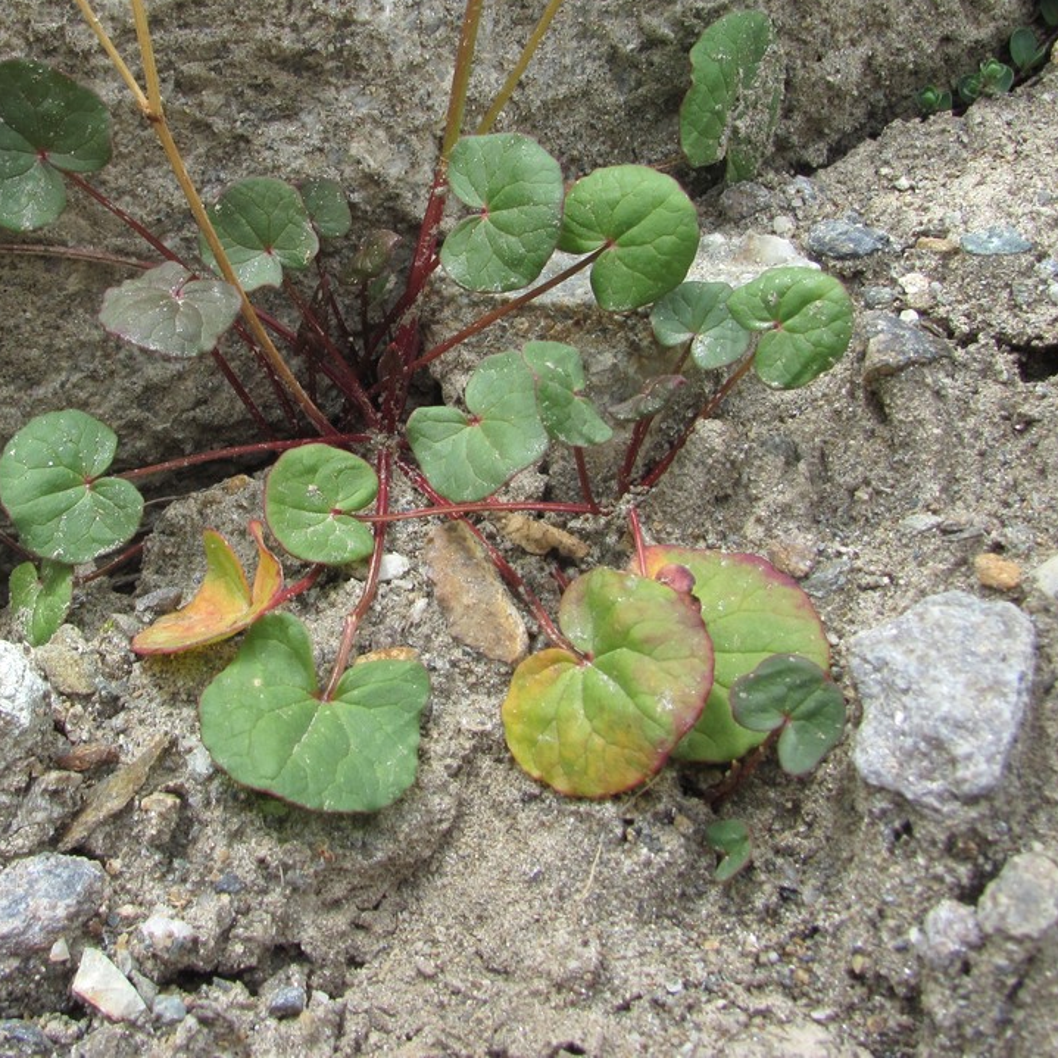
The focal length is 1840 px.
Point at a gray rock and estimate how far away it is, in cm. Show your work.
Location: (943, 698)
Opposite edges: (907, 798), (979, 599)
Apparent span = sqrt((979 - 907)**2 + (798 - 599)**2) = 212 px
Physical span ~ 2.5 cm
Depth = focal length * physical span / apparent span = 1840 * 2.5 / 212 = 21.7 cm
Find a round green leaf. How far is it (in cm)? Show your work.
Location: (609, 686)
Opposite edges: (546, 783), (673, 590)
Apparent span = sqrt((673 - 546)**2 + (783 - 590)**2) = 231 px
Physical span ~ 2.9 cm
Depth = focal length * physical span / apparent span = 1840 * 2.9 / 231 = 23.1 cm
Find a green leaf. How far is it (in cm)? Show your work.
Location: (314, 729)
Opposite edges: (205, 692), (417, 752)
Apparent span = sqrt((417 - 205)**2 + (752 - 692)**2) = 220 px
Physical span ~ 2.8 cm
Depth = focal length * physical span / apparent span = 1840 * 2.8 / 220 = 23.4 cm
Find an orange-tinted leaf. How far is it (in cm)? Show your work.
Location: (217, 601)
Opposite edges: (136, 652), (274, 556)
Apparent span = sqrt((274 - 136)**2 + (652 - 556)**2) = 168 px
Physical span ~ 2.3 cm
Depth = focal length * physical span / apparent span = 1840 * 2.3 / 168 = 25.2 cm
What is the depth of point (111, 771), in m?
0.241
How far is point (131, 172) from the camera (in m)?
0.268
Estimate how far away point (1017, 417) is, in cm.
25.0
